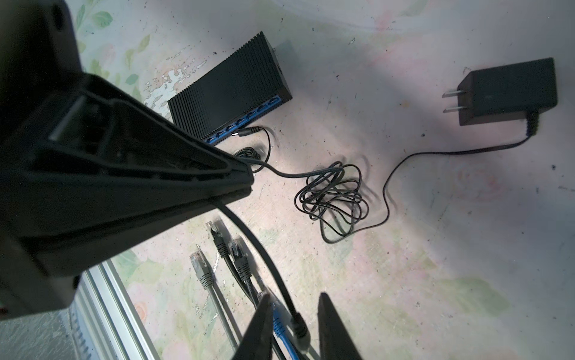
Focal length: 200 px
gap between jaw tips and the adapter at 506,93?
(a) 0.208m
(b) 0.903m
(c) 0.433m
a
